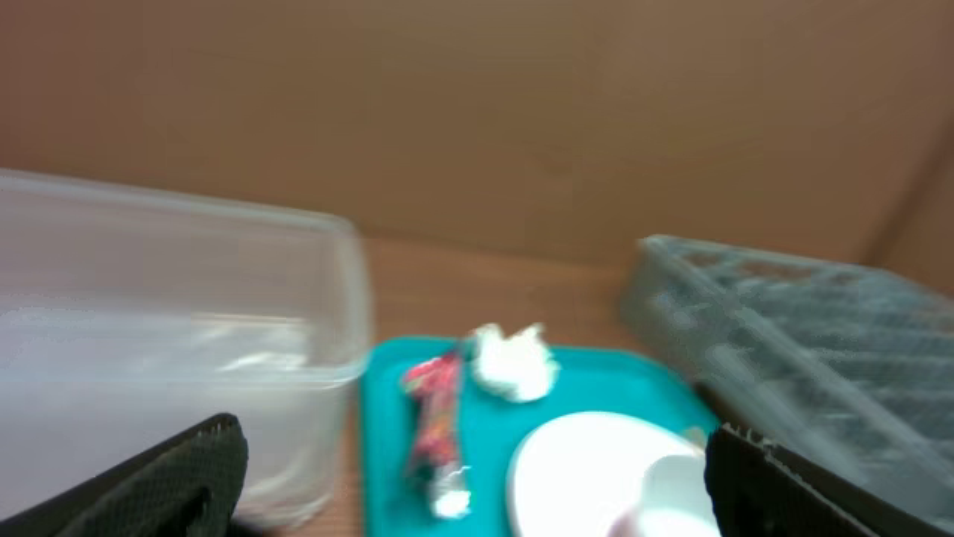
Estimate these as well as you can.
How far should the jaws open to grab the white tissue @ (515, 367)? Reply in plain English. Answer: A gripper closing on the white tissue @ (515, 367) needs an opening of about 0.071 m.
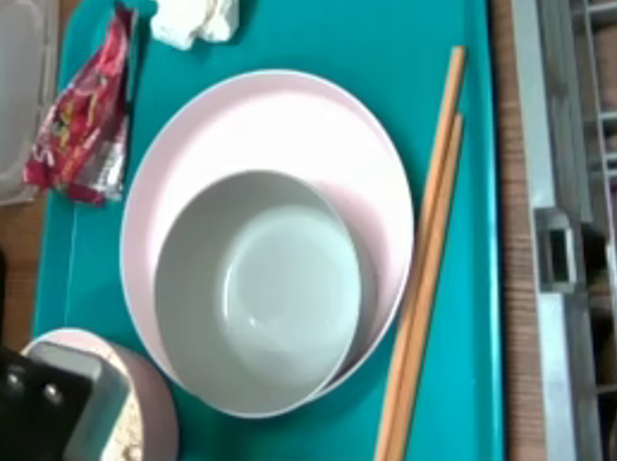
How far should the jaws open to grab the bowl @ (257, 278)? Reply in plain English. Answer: A gripper closing on the bowl @ (257, 278) needs an opening of about 0.110 m.
